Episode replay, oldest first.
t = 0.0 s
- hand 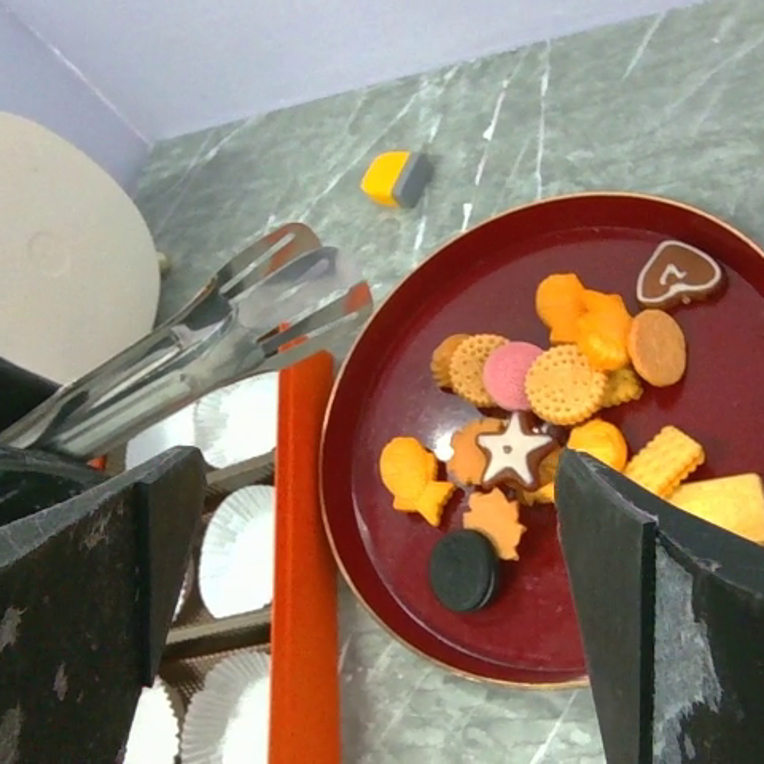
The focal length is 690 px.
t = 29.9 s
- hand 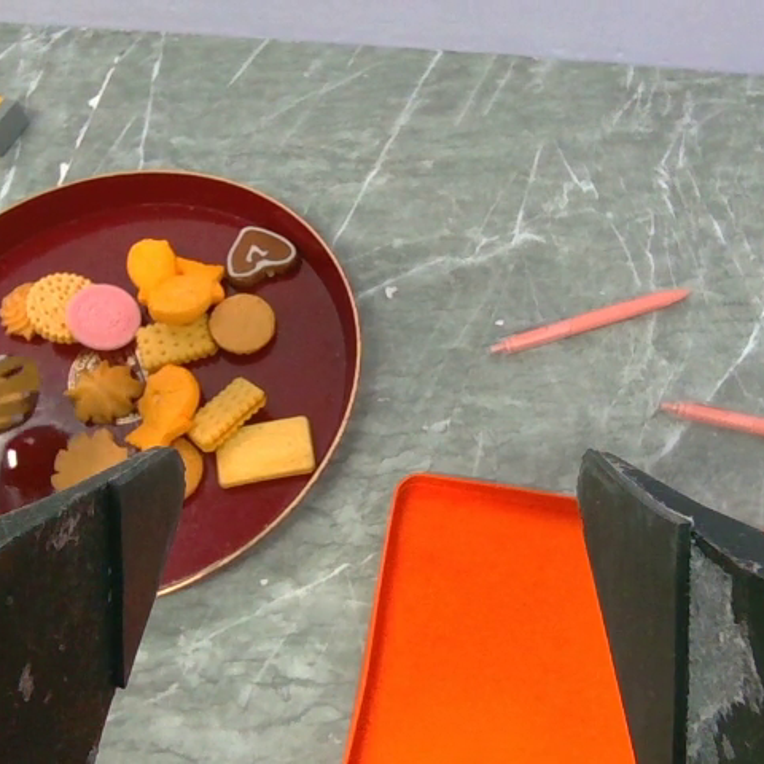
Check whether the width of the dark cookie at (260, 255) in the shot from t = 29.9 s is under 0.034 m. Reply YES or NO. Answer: NO
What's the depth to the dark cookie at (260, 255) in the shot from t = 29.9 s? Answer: I'd estimate 0.466 m.
